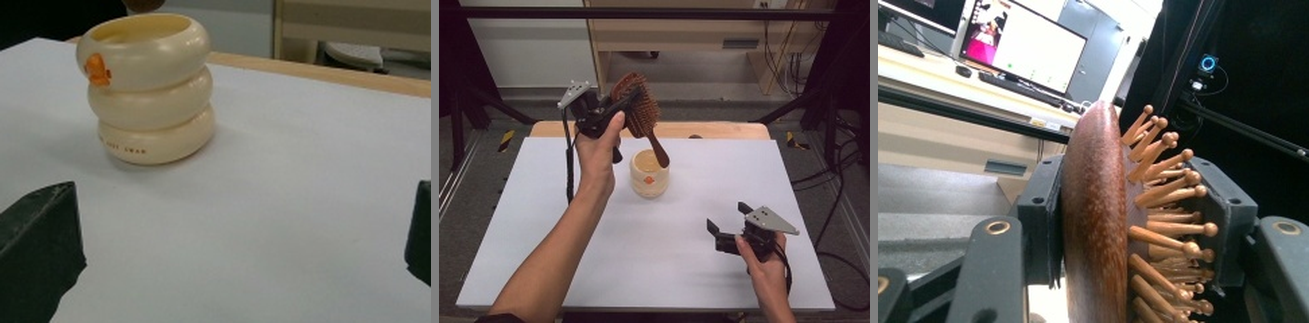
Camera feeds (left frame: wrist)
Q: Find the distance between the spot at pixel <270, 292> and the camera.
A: Around 19.6 centimeters
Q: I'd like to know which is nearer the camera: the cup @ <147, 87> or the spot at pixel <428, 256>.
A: The spot at pixel <428, 256>
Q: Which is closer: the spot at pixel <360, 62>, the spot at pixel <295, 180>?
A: The spot at pixel <295, 180>
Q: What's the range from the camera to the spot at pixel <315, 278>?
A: Around 20.1 centimeters
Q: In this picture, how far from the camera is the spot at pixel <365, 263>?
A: Around 20.7 centimeters
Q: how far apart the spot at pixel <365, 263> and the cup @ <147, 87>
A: Around 18.2 centimeters
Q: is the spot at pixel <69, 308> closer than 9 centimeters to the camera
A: No
